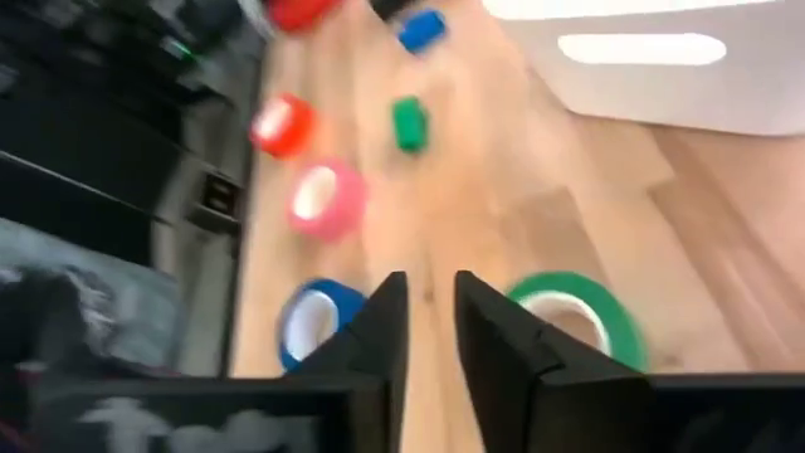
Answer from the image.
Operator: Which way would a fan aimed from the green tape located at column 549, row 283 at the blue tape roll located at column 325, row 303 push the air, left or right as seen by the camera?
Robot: left
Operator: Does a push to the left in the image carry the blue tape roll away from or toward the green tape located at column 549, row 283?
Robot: away from
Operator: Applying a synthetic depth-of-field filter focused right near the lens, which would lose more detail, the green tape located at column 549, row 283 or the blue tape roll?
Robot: the blue tape roll
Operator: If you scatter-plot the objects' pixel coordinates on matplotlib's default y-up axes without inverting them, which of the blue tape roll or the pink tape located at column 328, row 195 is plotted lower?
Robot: the pink tape
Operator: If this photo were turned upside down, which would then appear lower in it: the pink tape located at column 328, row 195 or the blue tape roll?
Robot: the pink tape
